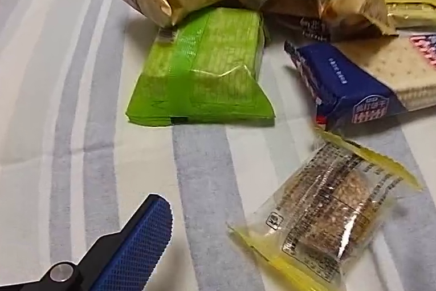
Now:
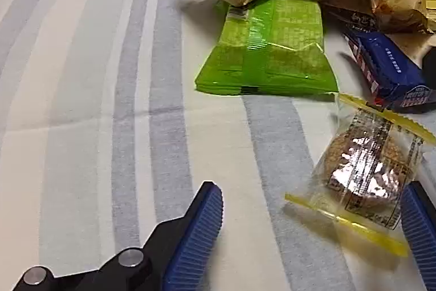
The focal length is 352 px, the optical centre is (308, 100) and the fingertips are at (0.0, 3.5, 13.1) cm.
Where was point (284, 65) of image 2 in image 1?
[211, 92]
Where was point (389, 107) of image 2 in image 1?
[335, 127]
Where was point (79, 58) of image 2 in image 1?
[29, 93]
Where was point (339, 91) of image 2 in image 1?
[276, 114]
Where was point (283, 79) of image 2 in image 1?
[211, 107]
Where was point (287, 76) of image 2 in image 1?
[215, 104]
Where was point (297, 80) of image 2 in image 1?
[226, 108]
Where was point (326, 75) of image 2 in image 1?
[257, 99]
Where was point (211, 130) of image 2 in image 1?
[139, 168]
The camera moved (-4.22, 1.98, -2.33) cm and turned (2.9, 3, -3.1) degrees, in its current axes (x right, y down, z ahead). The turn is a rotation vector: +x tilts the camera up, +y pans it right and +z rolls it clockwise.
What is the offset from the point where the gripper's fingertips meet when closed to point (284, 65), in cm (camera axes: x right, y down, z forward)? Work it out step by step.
In image 1: (211, 92)
Lens distortion: small
Corrected for the turn = (211, 92) rotated by (-2.9, -3, 3.1) degrees = (191, 104)
Shift in x = 191 − 284 = -93 px
Pixels from centre = 191 − 308 = -117 px
Depth = (focal length × move right − pixels from centre × move ahead) / shift = (352 × (-4.22) − (-117) × (-2.33)) / (-93) = (-1485.44 − 272.61) / (-93) = -1758.05 / (-93) = 18.9 cm
Right of the camera = (x − centre x) × depth / focal length = (284 − 308) × 18.9 / 352 = -1.3 cm
Down from the camera = (y − centre y) × depth / focal length = (65 − 100) × 18.9 / 352 = -1.9 cm
From the fingertips = (right, down, depth) − fingertips = (-1.3, -1.9, 18.9) − (0.0, 3.5, 13.1) = (-1.3, -5.4, 5.8) cm
Is that point where the fingertips would close? no
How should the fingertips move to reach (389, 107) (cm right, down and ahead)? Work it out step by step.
In image 1: (335, 127)
Lens distortion: small
Corrected for the turn = (335, 127) rotated by (-2.9, -3, 3.1) degrees = (315, 146)
Shift in x = 315 − 389 = -74 px
Pixels from centre = 315 − 308 = 7 px
Depth = (focal length × move right − pixels from centre × move ahead) / shift = (352 × (-4.22) − 7 × (-2.33)) / (-74) = (-1485.44 − (-16.31)) / (-74) = -1469.13 / (-74) = 19.9 cm
Right of the camera = (x − centre x) × depth / focal length = (389 − 308) × 19.9 / 352 = 4.6 cm
Down from the camera = (y − centre y) × depth / focal length = (107 − 100) × 19.9 / 352 = 0.4 cm
From the fingertips = (right, down, depth) − fingertips = (4.6, 0.4, 19.9) − (0.0, 3.5, 13.1) = (4.6, -3.1, 6.8) cm
Is that point where the fingertips would close? no
